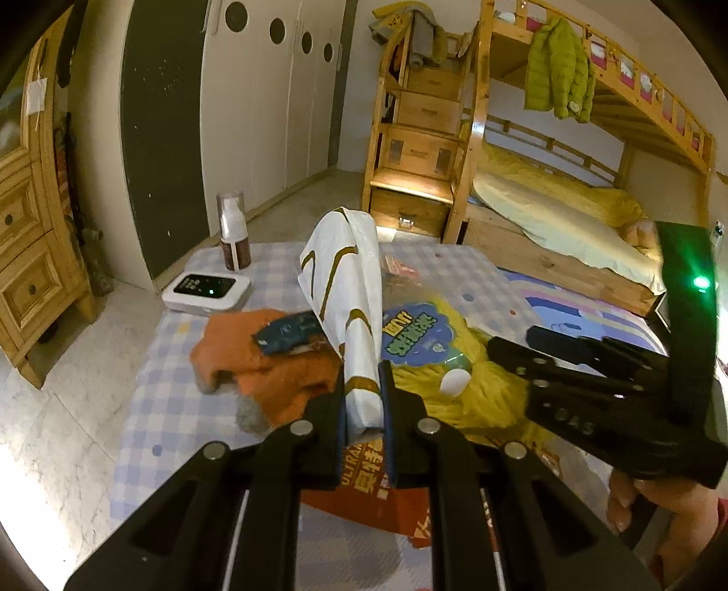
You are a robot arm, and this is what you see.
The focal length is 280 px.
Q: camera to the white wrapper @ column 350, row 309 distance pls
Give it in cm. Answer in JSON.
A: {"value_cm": 12.0}
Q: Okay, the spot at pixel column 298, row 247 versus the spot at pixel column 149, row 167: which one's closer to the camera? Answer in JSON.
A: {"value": "spot at pixel column 298, row 247"}
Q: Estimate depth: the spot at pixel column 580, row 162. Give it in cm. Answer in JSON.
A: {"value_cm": 179.7}
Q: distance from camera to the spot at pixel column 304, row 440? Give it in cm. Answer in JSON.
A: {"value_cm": 6.9}
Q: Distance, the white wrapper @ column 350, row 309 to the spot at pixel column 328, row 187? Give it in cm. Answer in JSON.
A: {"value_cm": 209.8}
